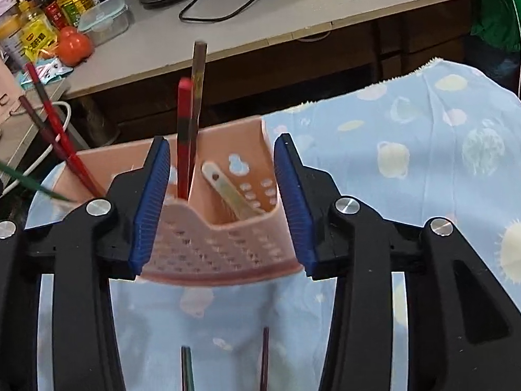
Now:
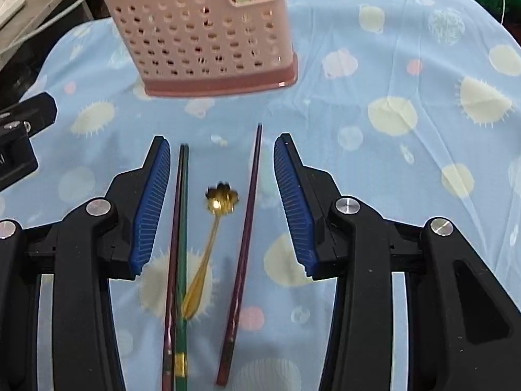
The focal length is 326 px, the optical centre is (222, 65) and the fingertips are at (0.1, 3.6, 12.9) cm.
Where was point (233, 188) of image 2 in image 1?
out of view
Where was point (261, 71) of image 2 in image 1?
[262, 266]
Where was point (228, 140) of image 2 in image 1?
[232, 343]
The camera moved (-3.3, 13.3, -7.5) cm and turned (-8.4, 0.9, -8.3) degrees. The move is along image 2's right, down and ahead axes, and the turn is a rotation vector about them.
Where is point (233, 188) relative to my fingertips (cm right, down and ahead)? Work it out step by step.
In image 1: out of view, so can't triangulate
Depth by eye ≈ 27.0 cm
Right of the camera ≈ 1.0 cm
Down from the camera ≈ 10.7 cm
Offset = (right, down, depth) − fingertips = (1.0, 10.7, 27.0) − (0.1, 3.6, 12.9) = (0.9, 7.1, 14.1) cm
Between the fingers? no
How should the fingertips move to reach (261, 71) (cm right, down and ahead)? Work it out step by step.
In image 1: (262, 266)
Lens distortion: too large to triangulate
Depth by eye ≈ 34.1 cm
Right of the camera = (x − centre x) × depth / focal length = (261 − 222) × 34.1 / 326 = 4.1 cm
Down from the camera = (y − centre y) × depth / focal length = (71 − 65) × 34.1 / 326 = 0.6 cm
Offset = (right, down, depth) − fingertips = (4.1, 0.6, 34.1) − (0.1, 3.6, 12.9) = (4.0, -3.0, 21.2) cm
Between the fingers? no
